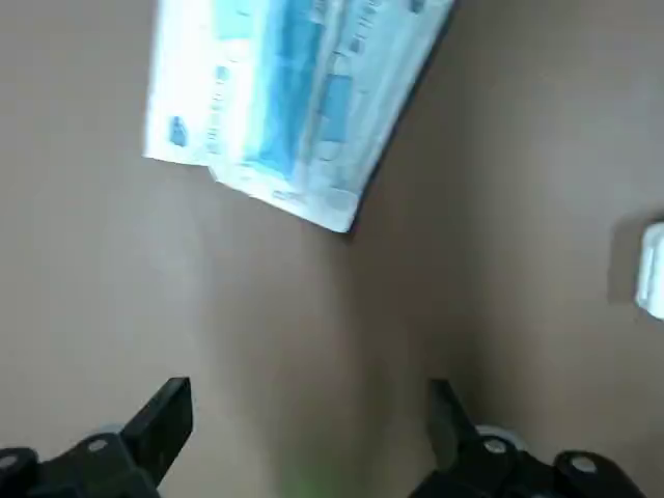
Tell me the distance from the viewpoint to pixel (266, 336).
The camera is 18.3 inches from pixel (266, 336).
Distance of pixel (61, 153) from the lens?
Depth: 14.5 inches.
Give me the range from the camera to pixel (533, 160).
The camera is 16.2 inches from pixel (533, 160).
